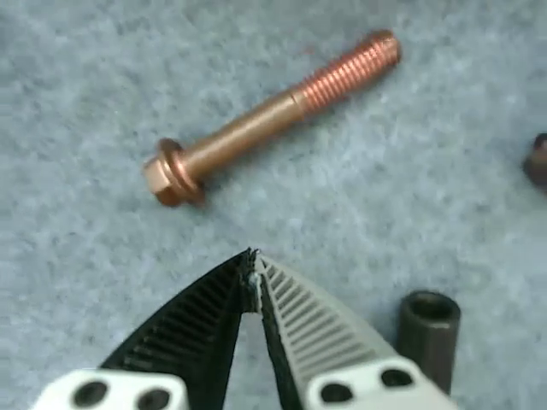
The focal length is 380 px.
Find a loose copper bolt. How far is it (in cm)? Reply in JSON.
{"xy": [266, 120], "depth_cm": 10.6}
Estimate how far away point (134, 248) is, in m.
0.13
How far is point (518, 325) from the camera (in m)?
0.13
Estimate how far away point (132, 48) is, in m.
0.11
